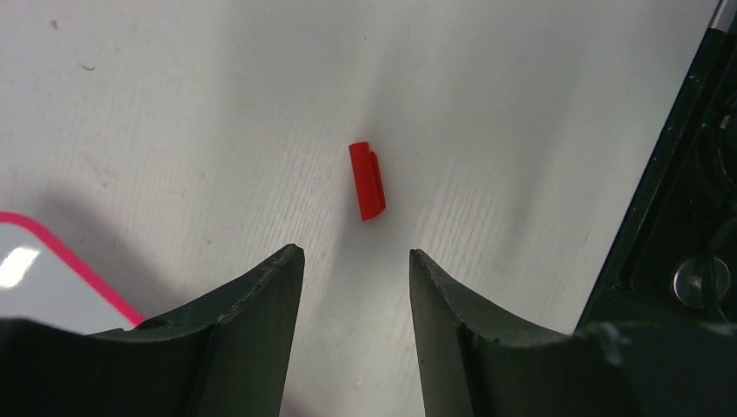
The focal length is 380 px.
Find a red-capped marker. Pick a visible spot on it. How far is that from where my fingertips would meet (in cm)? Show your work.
Where the fingertips would meet: pixel (353, 255), depth ≈ 14.9 cm
Red-capped marker: pixel (364, 161), depth ≈ 20.2 cm
Ahead = object depth − fingertip depth = 20.2 − 14.9 = 5.3 cm
Right of the fingertips ≈ 0.4 cm
Down from the fingertips ≈ -4.5 cm
Straight-line distance = √(ahead² + right² + down²) = √(5.3² + 0.4² + (-4.5)²) = 7.0 cm
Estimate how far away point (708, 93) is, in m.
0.192
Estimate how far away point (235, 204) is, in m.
0.212
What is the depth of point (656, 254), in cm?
20.3
